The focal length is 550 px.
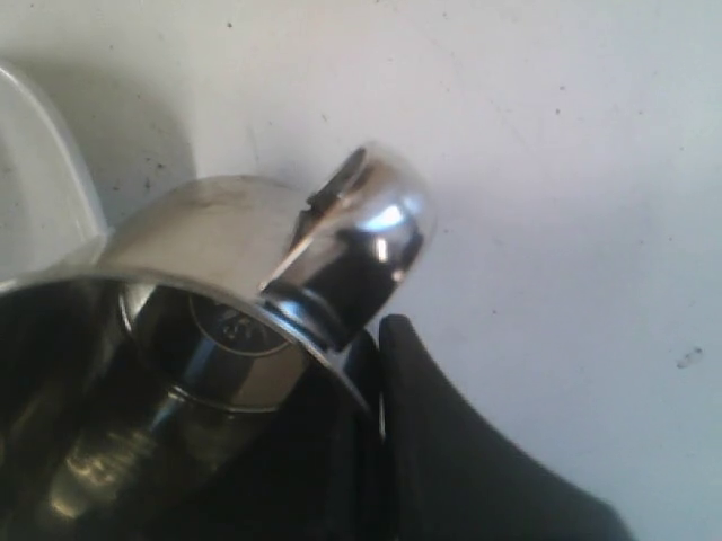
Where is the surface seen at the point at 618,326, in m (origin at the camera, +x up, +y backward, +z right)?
(-0.021, -0.151, 0.070)

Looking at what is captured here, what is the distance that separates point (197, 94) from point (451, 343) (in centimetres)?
10.8

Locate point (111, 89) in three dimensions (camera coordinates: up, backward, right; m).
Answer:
(0.050, -0.179, -0.079)

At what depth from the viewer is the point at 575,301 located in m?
0.15

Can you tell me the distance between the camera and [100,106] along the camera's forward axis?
181mm

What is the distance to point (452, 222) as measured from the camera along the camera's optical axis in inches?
6.20

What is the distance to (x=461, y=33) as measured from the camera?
148 mm

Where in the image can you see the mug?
(226, 242)

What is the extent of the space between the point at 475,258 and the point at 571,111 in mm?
46

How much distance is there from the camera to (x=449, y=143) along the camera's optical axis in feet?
0.51

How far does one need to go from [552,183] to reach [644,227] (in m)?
0.03

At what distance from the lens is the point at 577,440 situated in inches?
6.29

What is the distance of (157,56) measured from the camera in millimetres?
173

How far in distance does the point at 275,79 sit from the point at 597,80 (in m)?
0.09

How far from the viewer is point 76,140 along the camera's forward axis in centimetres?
18.3
